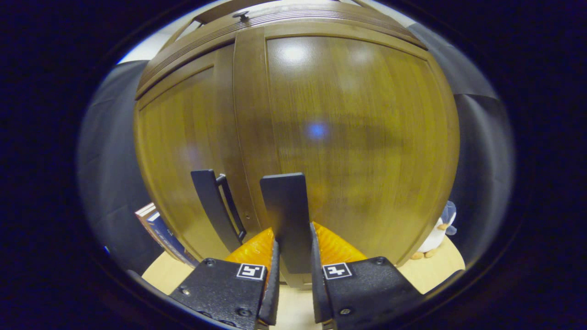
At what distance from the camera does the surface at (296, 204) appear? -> Somewhere near 10.0 cm.
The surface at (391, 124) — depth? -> Maybe 11.4 cm.
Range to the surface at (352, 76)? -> I'd say 10.2 cm.
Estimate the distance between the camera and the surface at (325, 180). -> It's about 14.1 cm away.
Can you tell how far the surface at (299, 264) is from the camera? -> 12.1 cm.
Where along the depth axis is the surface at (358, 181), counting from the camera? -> Estimated at 13.8 cm.
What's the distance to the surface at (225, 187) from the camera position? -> That's 14.7 cm.
